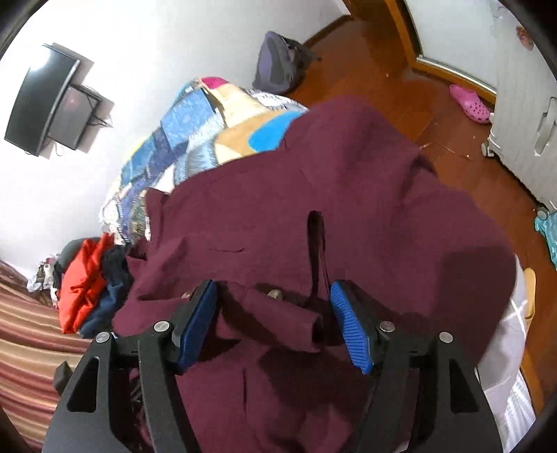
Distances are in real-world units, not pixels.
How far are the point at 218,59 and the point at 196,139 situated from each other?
1094 mm

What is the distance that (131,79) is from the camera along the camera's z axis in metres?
0.896

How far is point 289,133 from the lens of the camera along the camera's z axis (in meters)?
0.217

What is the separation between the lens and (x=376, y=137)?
157 millimetres

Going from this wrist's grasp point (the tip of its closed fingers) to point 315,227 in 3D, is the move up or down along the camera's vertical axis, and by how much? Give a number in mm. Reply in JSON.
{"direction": "up", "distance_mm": 40}

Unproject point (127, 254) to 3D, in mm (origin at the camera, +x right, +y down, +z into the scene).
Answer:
(-303, 47, 376)

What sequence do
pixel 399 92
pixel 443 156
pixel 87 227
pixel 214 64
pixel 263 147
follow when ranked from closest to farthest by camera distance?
pixel 263 147 → pixel 443 156 → pixel 399 92 → pixel 214 64 → pixel 87 227

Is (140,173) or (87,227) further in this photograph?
(87,227)

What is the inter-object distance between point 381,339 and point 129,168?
3.176 feet

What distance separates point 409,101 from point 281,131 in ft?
2.835

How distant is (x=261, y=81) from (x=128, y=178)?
1055mm

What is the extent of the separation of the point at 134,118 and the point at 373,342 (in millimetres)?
1638

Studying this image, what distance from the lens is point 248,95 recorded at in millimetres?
583

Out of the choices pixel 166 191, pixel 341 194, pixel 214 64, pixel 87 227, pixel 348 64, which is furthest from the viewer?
pixel 87 227

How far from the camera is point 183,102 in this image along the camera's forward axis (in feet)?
2.060

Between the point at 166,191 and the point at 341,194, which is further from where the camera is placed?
the point at 166,191

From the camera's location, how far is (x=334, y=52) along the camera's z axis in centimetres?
107.6

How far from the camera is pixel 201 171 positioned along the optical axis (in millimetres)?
297

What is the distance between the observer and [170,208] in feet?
0.968

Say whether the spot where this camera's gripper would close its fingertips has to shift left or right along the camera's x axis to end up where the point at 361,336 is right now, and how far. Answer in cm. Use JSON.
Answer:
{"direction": "right", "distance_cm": 3.2}

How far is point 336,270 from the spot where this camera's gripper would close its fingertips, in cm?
4.1

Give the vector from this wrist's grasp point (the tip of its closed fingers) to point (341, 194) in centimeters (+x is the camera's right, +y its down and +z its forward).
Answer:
(4.8, -6.2, 1.6)

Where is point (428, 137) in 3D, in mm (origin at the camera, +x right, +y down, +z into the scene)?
(610, -366, 613)

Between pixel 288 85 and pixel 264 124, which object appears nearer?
pixel 264 124

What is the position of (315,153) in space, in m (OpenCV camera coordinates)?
(0.038, -0.067, 0.174)

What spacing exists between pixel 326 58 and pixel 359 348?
1663mm

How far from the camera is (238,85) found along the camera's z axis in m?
1.314
